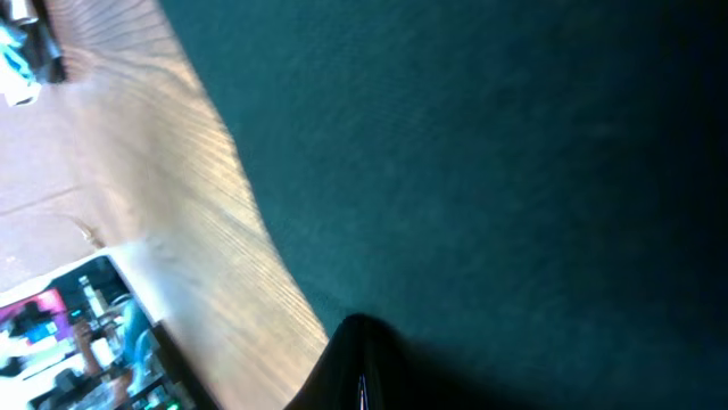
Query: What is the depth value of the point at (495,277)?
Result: Roughly 0.079 m.
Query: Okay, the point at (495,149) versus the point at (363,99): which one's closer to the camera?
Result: The point at (495,149).
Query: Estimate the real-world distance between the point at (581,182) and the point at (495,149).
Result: Roughly 0.016 m.
